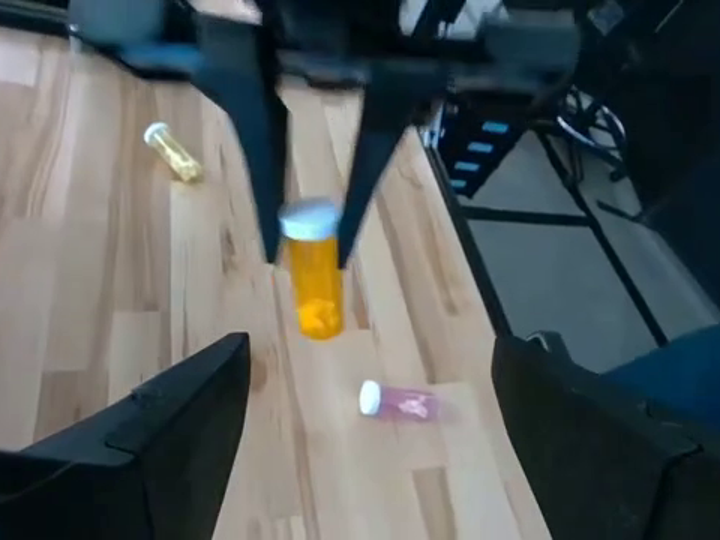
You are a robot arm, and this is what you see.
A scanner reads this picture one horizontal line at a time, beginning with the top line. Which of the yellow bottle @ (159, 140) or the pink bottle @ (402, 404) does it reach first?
the yellow bottle
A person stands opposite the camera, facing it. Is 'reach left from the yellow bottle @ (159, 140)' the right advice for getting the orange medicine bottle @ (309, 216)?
yes
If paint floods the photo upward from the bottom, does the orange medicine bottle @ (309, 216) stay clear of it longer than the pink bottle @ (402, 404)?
yes
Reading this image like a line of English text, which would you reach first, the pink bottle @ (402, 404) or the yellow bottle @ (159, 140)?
the yellow bottle
